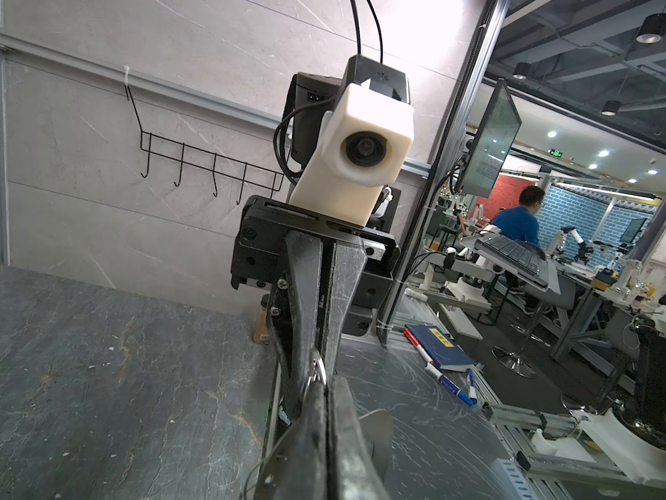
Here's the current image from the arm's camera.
How far does the point at (174, 196) lie from the point of view of this shot in m?

It's 0.700 meters away.

camera distance: the point at (147, 44) less than the point at (254, 269)? (Y/N)

N

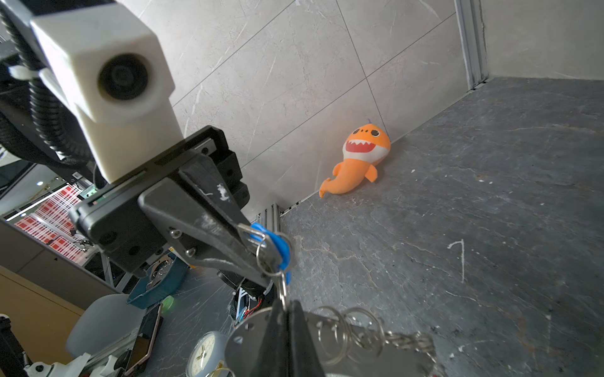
How far does the point at (82, 102) lie from the point of view of this shot in m?

It's 0.084 meters away.

camera distance: the point at (526, 93) less than the point at (253, 255)? (Y/N)

N

